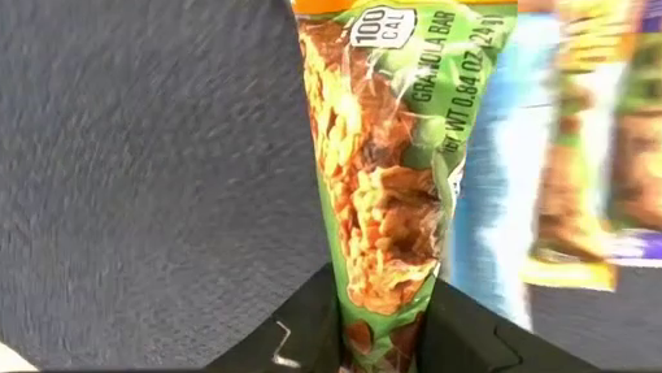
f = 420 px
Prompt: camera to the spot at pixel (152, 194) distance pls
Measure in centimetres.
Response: Approximately 15.2 cm

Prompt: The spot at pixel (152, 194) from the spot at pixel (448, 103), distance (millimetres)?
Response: Approximately 120 mm

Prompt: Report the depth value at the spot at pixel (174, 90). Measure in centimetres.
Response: Approximately 14.0 cm

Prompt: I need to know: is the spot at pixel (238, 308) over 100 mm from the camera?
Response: Yes

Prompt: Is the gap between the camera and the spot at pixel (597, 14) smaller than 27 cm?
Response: Yes

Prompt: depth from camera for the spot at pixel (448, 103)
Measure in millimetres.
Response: Approximately 67 mm

